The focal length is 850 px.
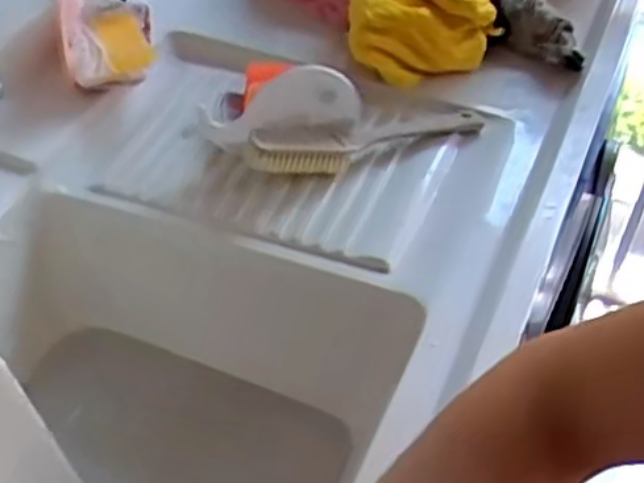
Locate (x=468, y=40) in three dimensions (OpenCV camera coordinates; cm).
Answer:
(14.2, -19.5, 83.6)

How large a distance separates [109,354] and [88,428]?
80 mm

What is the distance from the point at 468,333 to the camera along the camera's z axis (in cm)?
67.4

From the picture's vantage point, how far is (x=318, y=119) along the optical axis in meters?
0.793

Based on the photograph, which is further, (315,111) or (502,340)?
(315,111)

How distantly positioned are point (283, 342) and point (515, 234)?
241mm

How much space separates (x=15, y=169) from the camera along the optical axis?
2.635 feet

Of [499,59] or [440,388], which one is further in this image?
[499,59]

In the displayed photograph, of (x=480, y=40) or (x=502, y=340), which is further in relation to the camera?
(x=480, y=40)

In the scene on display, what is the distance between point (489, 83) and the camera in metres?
0.854

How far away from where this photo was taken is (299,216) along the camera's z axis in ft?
2.496

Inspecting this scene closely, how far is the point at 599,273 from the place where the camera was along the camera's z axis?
1603 mm

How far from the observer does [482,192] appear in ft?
2.507

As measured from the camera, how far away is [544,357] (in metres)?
0.395

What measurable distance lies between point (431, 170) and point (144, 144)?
28.5 centimetres

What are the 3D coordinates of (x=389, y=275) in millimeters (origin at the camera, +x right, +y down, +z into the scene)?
(55, 28, 700)

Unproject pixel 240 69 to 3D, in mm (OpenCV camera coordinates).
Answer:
(-89, -188, 930)

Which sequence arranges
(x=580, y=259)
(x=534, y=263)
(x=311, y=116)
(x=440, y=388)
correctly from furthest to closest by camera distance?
(x=580, y=259) → (x=311, y=116) → (x=534, y=263) → (x=440, y=388)

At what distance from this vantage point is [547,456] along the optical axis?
1.289ft

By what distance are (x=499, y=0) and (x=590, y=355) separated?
1.805 feet

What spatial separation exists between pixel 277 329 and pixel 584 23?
0.502m

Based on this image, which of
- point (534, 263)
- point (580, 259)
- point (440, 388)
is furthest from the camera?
point (580, 259)

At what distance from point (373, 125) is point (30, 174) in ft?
1.079
